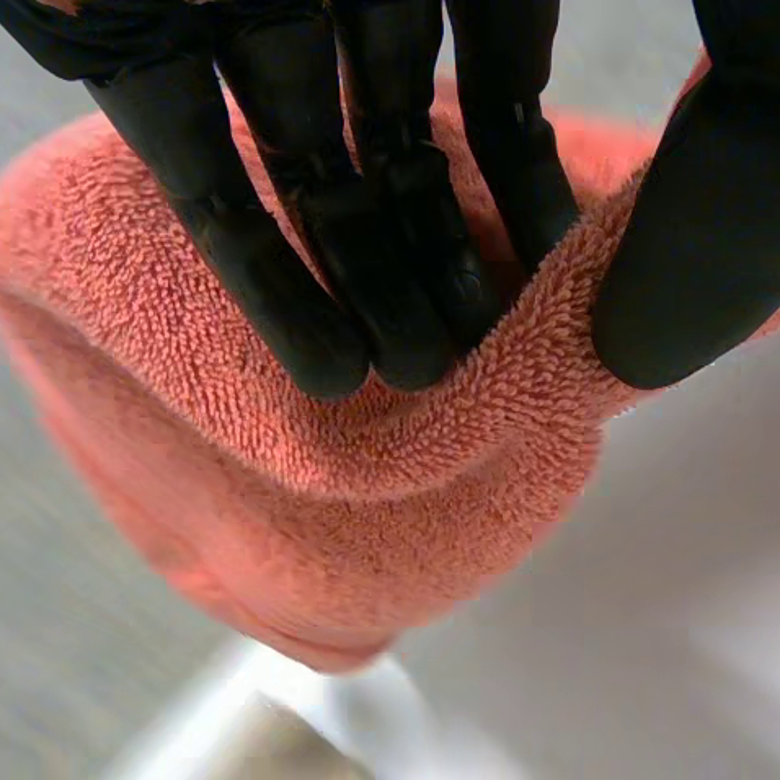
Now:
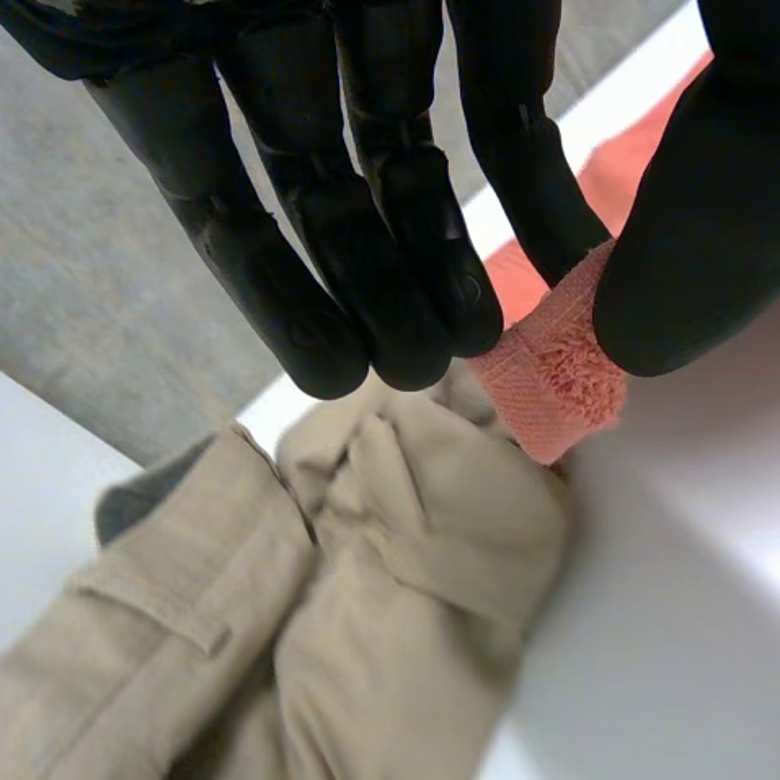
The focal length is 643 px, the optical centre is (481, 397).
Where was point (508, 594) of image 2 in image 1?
out of view
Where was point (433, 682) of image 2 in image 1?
out of view
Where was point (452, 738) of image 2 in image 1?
out of view
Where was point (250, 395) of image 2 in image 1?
[118, 760]
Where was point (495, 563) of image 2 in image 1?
out of view
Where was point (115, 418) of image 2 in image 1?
out of view
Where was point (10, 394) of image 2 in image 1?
out of view
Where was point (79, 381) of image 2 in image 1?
out of view
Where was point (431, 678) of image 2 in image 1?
out of view
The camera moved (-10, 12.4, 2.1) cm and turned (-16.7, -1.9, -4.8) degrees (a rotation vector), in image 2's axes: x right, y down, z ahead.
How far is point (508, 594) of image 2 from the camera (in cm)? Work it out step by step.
In image 1: out of view, so can't triangulate
Depth: about 22.9 cm
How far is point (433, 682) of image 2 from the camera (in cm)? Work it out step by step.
In image 1: out of view, so can't triangulate
Depth: about 21.8 cm
